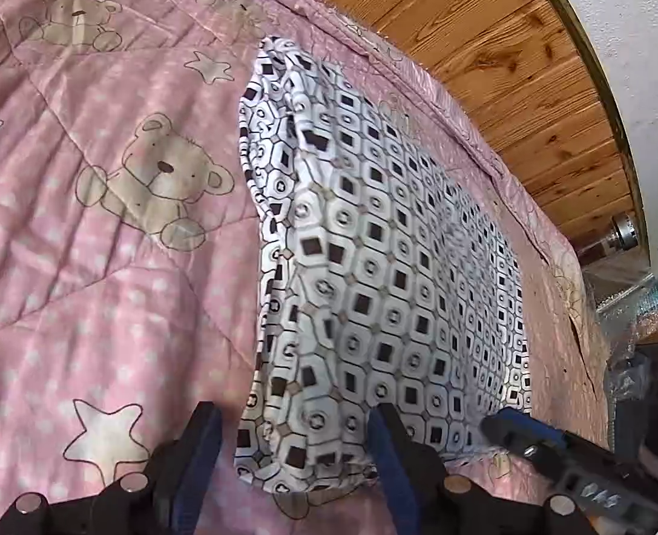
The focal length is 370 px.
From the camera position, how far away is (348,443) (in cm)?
11.6

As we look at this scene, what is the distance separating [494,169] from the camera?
0.43 metres

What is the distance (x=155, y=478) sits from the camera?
0.07 metres

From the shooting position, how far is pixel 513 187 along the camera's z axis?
1.567ft

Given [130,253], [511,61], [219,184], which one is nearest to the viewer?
[130,253]

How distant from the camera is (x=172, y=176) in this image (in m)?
0.14

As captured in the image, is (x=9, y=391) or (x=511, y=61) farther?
(x=511, y=61)

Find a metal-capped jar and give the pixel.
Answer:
(622, 235)

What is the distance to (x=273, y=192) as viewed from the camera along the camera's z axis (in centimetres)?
15.2

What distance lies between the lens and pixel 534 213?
0.52 meters

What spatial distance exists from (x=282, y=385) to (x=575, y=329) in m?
0.64

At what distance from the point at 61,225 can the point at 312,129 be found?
10.6cm

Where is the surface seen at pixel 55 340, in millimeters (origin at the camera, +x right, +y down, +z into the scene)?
(-85, 21, 93)

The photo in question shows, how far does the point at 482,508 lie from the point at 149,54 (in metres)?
0.23

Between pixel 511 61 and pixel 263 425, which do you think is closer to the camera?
pixel 263 425

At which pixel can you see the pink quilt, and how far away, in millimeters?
[17, 259], 91 millimeters

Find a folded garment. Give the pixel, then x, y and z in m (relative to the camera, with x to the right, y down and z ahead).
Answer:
(368,272), at (0.015, 0.002, 0.144)

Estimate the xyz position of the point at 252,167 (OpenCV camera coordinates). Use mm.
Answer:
(-34, -46, 164)

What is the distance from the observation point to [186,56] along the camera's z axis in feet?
0.57

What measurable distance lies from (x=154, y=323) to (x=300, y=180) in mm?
77
